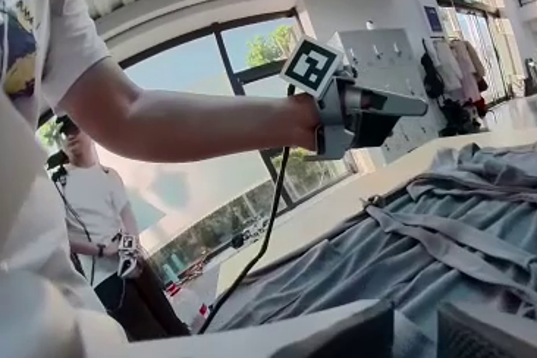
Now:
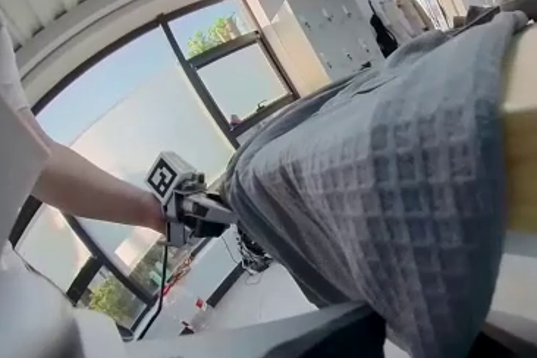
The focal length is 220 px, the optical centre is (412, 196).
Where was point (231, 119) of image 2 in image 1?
hidden
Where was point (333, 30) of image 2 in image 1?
[382, 68]
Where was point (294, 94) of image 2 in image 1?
hidden
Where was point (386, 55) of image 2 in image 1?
[432, 96]
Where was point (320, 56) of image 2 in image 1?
hidden
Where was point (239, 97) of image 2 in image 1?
hidden
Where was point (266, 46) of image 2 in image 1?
hidden
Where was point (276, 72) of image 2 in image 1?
hidden
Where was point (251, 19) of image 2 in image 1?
hidden
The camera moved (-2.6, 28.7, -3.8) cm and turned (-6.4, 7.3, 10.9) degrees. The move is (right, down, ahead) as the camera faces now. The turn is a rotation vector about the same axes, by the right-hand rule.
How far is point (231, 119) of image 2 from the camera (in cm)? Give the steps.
Match in image 1: hidden, so can't triangulate
Depth by eye ~ 182.1 cm
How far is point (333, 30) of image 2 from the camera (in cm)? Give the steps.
Match in image 1: (382, 68)
Lens distortion: too large to triangulate
Depth by eye ~ 189.9 cm
